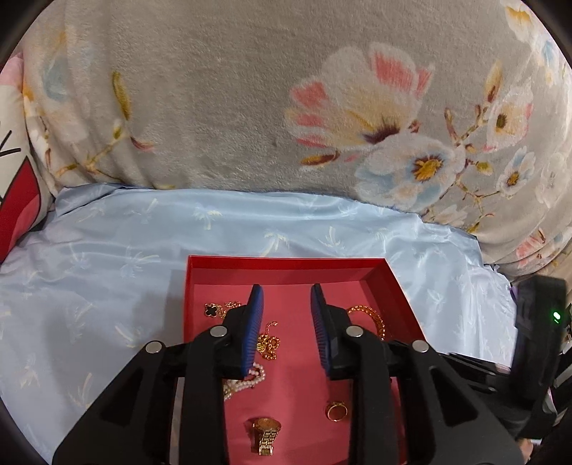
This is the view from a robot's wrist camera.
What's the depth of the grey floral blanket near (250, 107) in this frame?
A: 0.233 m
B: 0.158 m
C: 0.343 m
A
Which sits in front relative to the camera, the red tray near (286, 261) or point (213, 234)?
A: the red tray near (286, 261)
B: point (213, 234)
A
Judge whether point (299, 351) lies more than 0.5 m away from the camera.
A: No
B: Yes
A
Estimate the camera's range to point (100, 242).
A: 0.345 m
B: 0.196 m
B
